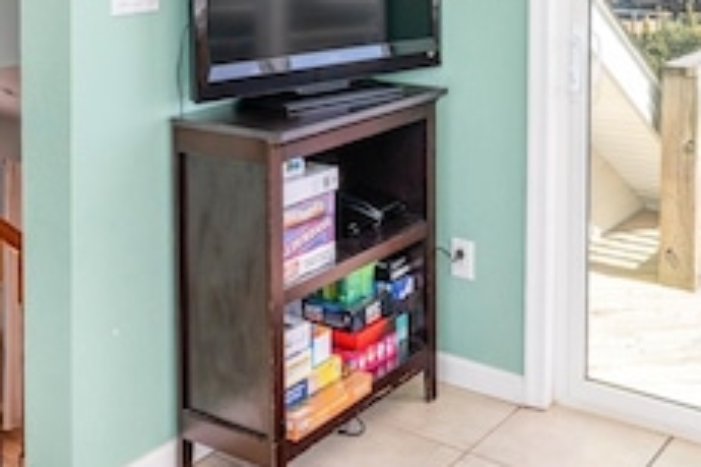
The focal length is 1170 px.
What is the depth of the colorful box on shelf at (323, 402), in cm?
298.9
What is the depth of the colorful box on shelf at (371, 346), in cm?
320.7
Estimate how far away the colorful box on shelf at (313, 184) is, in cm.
293.6
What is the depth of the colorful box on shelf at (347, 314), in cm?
315.0
